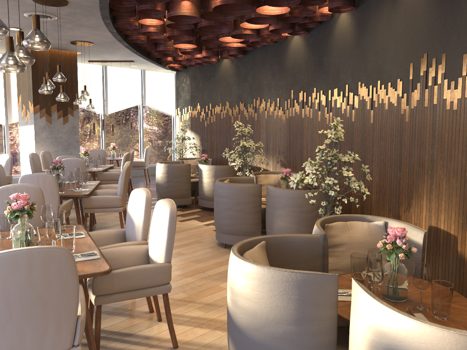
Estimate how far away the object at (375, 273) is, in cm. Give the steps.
Edges: (375, 257), (374, 294)
Actual size ≈ 20.1 cm
Apparent size = √((375 - 374)² + (294 - 257)²) = 37 px
Focal length ≈ 400 px
Distance = focal length × actual size / apparent size = 400 × 20.1 / 37 = 217.3 cm
